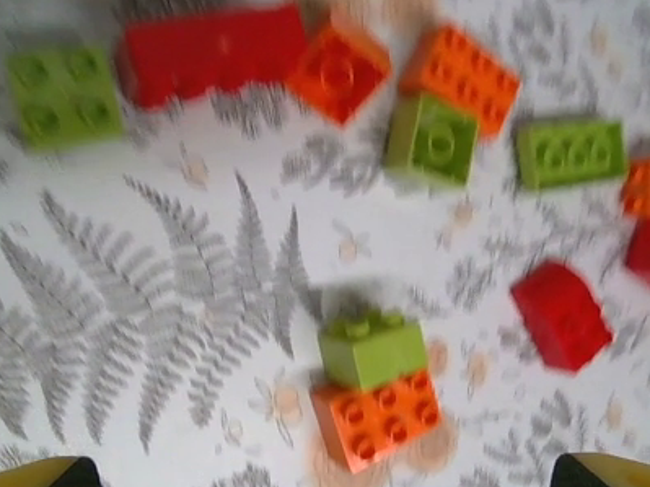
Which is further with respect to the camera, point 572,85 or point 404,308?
point 572,85

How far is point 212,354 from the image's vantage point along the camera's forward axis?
24.8 cm

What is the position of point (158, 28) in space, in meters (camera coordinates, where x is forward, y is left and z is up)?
(0.211, 0.055, 0.072)

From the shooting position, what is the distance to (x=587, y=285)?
31.2cm

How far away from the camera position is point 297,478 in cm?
26.4

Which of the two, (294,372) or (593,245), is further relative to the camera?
(593,245)

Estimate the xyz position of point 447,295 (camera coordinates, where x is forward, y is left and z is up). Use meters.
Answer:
(0.298, -0.057, -0.024)

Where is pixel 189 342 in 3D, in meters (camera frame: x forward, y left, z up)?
(0.245, 0.052, -0.039)

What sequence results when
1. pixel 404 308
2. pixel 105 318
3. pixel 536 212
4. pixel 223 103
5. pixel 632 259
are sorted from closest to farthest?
pixel 105 318 < pixel 223 103 < pixel 404 308 < pixel 536 212 < pixel 632 259

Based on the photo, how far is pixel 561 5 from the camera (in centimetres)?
33.1

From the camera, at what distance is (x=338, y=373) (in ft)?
0.853

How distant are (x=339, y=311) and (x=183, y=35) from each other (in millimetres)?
128

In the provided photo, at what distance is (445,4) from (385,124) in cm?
6.8

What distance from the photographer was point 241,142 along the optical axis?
0.255 meters

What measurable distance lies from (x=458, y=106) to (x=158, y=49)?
0.132m

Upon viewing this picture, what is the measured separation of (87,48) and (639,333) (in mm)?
314

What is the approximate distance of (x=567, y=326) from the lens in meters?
0.304

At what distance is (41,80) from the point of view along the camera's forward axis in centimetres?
20.3

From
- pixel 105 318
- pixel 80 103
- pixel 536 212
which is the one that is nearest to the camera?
pixel 80 103

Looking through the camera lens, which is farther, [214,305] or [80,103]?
[214,305]

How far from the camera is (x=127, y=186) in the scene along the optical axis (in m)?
0.235

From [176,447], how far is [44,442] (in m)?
0.048

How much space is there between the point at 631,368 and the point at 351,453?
0.187m
